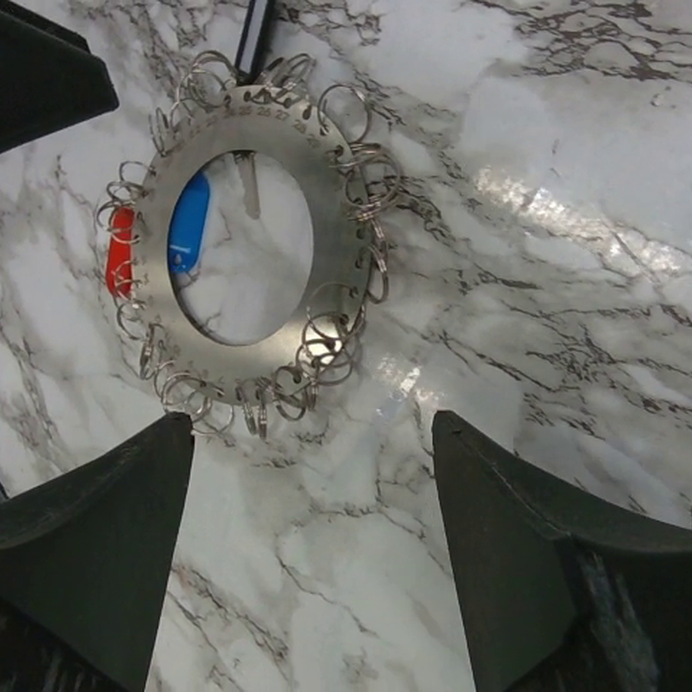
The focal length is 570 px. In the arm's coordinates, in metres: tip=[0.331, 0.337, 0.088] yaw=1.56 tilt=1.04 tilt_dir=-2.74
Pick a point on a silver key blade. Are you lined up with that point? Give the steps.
Silver key blade: pixel (244, 159)
Spot straight below the gripper: (425, 408)
Gap right in the picture ≈ -0.083 m
Gap up in the picture ≈ 0.110 m
Picture right, in the arm's axes = (cos(yaw), sin(yaw)) = (cos(1.56), sin(1.56)) = (0.011, 1.000)
Picture up, in the arm's axes = (-sin(yaw), cos(yaw)) = (-1.000, 0.011)
Move = gap right * picture right + gap up * picture up = -0.083 * (0.011, 1.000) + 0.110 * (-1.000, 0.011) = (-0.111, -0.082) m
Target = tip + move = (0.331, 0.337) + (-0.111, -0.082) = (0.220, 0.255) m
Distance to move = sqrt((-0.111)^2 + (-0.082)^2) = 0.138 m
Lined up (within 0.02 m)? 0.138 >= 0.02, so no
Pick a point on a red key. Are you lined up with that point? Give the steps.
Red key: pixel (118, 273)
Spot straight below the gripper: (425, 408)
Gap right in the picture ≈ -0.173 m
Gap up in the picture ≈ 0.068 m
Picture right, in the arm's axes = (cos(yaw), sin(yaw)) = (cos(1.56), sin(1.56)) = (0.011, 1.000)
Picture up, in the arm's axes = (-sin(yaw), cos(yaw)) = (-1.000, 0.011)
Move = gap right * picture right + gap up * picture up = -0.173 * (0.011, 1.000) + 0.068 * (-1.000, 0.011) = (-0.070, -0.172) m
Target = tip + move = (0.331, 0.337) + (-0.070, -0.172) = (0.261, 0.165) m
Distance to move = sqrt((-0.070)^2 + (-0.172)^2) = 0.186 m
Lined up (within 0.02 m)? 0.186 >= 0.02, so no
